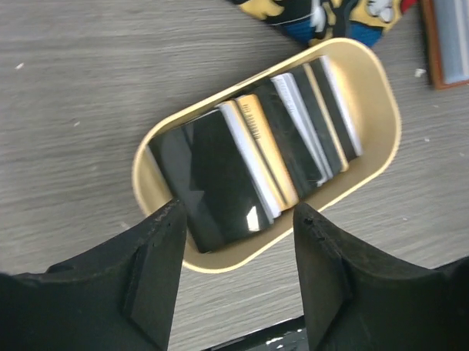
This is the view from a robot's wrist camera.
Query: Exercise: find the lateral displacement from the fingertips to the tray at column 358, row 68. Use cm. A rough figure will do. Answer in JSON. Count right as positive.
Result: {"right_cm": 9}
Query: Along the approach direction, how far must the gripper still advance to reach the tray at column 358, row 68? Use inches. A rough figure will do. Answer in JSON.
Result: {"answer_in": 5}
